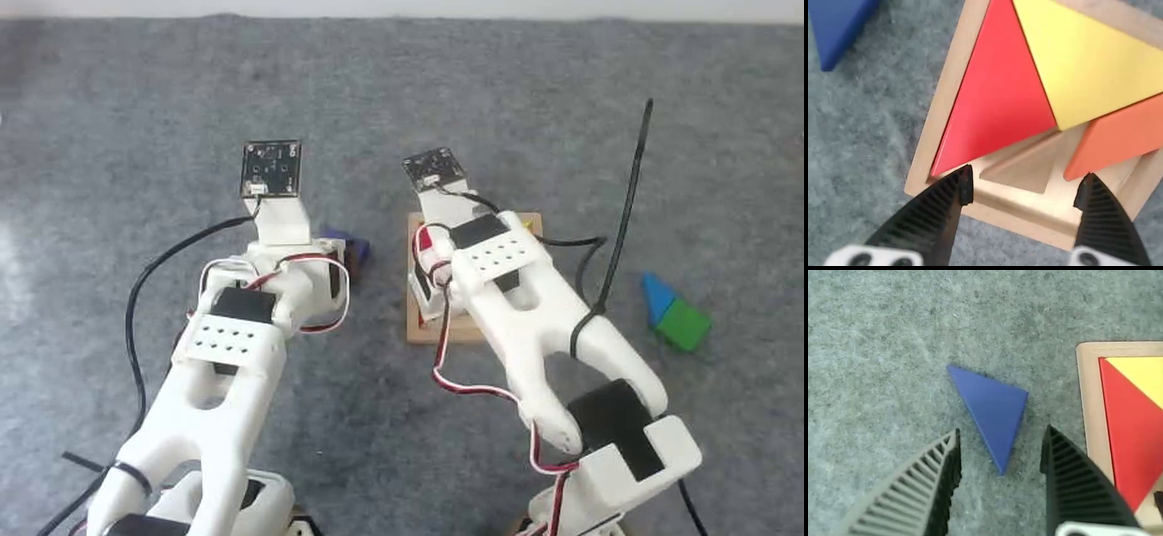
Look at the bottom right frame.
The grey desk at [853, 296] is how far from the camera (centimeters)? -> It's 19.1 centimeters away.
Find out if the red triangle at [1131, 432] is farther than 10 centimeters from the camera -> Yes.
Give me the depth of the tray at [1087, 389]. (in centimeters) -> Close to 18.8 centimeters.
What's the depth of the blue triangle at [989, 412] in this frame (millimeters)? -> Somewhere near 174 millimeters.
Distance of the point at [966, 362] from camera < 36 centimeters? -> Yes.
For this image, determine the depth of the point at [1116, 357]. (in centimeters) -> That's 19.2 centimeters.
